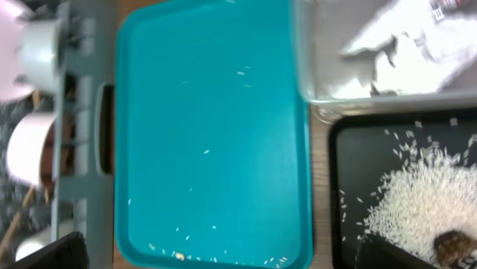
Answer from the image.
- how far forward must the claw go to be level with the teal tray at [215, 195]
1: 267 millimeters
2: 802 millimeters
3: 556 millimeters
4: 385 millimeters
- 1
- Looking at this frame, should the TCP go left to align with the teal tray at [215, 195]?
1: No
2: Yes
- 2
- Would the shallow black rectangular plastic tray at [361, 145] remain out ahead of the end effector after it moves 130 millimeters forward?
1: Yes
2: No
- 1
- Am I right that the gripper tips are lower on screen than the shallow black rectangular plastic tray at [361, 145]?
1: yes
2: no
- 1
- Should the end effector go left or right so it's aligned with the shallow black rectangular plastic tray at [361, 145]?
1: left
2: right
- 2
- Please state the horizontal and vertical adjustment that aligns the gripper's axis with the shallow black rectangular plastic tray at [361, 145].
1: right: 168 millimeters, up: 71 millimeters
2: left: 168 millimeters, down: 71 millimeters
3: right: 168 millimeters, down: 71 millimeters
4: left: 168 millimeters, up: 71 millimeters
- 3
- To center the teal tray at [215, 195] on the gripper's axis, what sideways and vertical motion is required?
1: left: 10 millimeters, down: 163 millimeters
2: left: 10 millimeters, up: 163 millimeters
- 1
